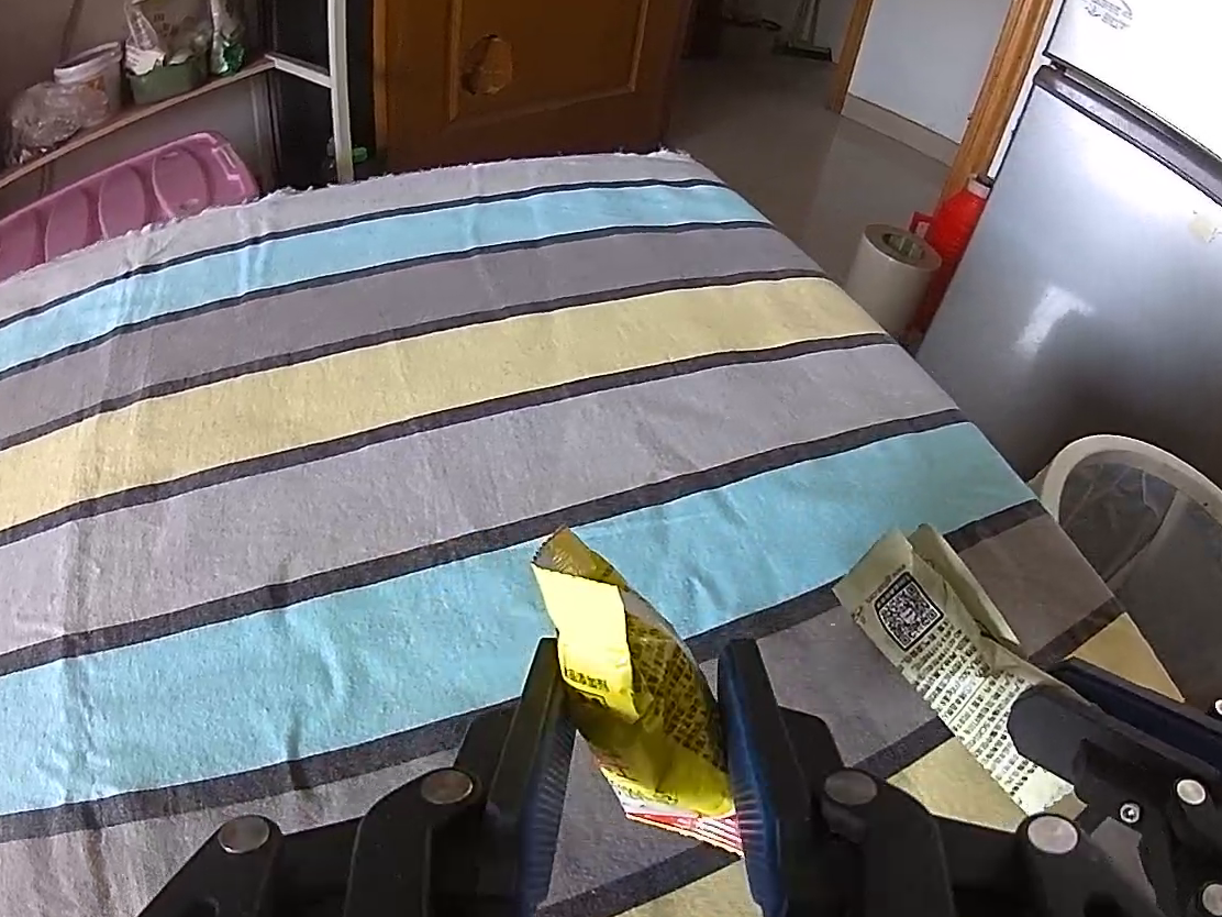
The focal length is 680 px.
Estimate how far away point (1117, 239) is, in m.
0.564
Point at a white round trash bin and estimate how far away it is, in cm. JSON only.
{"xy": [1181, 559], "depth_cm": 35.6}
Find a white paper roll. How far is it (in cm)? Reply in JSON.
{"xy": [893, 261], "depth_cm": 91.5}
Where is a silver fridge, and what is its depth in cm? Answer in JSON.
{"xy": [1144, 187], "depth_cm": 51.1}
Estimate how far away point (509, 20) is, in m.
1.024
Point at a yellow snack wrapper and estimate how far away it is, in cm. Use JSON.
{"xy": [644, 708], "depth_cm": 10.1}
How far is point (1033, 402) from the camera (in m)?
0.737
